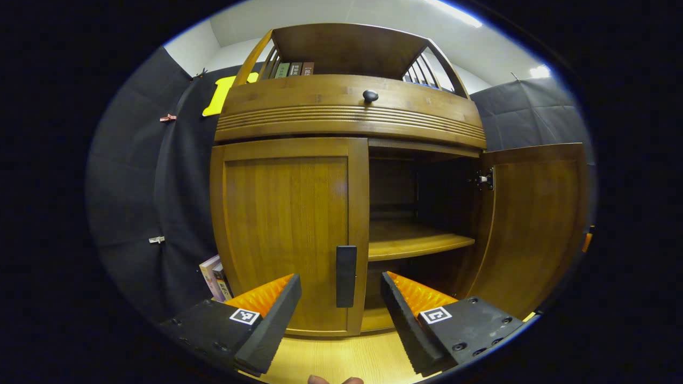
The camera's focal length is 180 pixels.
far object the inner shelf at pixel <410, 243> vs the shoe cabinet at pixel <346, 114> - The inner shelf.
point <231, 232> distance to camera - 9.9 in.
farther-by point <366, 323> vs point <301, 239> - 3.4 in.
